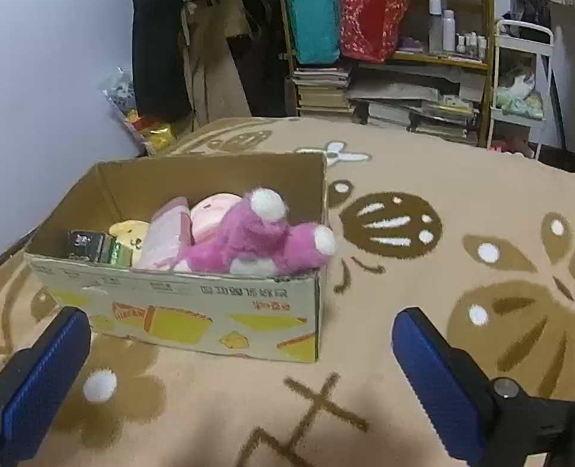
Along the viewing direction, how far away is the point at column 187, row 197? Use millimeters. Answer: 365mm
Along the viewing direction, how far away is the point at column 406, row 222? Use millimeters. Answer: 405mm
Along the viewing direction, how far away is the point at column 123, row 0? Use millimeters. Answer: 1074mm
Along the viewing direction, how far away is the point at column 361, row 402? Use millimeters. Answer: 258mm
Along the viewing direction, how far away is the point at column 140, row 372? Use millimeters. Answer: 286mm
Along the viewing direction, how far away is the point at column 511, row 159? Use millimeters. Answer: 502mm
